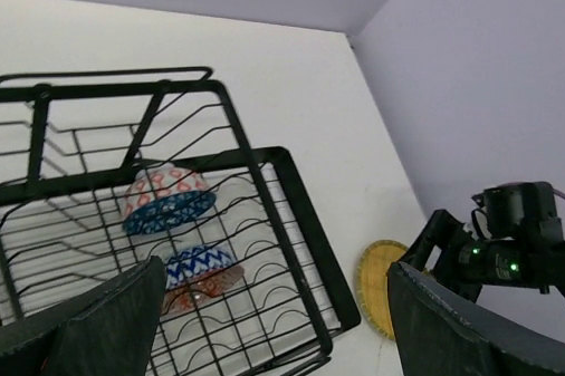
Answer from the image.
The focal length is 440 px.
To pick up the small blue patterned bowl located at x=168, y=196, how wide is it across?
3.9 inches.
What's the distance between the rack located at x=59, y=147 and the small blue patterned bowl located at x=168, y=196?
7.4 inches.
